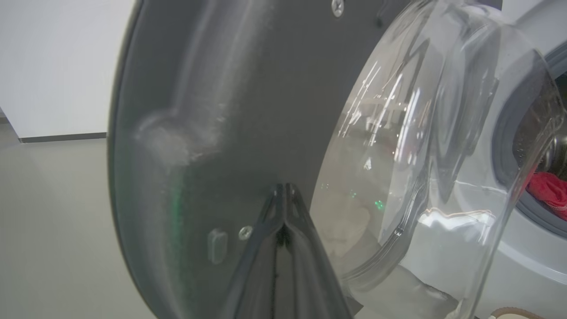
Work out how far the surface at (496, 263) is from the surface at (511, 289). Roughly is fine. Somewhere around 6 centimeters.
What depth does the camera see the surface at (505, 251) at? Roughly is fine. Close to 38 centimeters.
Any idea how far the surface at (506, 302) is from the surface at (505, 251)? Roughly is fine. It's about 12 centimeters.
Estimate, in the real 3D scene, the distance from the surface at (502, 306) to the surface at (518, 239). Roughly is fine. Somewhere around 17 centimeters.
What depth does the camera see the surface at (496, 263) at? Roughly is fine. 40 centimeters from the camera.
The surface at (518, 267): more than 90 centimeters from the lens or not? No
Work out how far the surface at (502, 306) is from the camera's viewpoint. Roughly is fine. 41 centimeters, roughly.
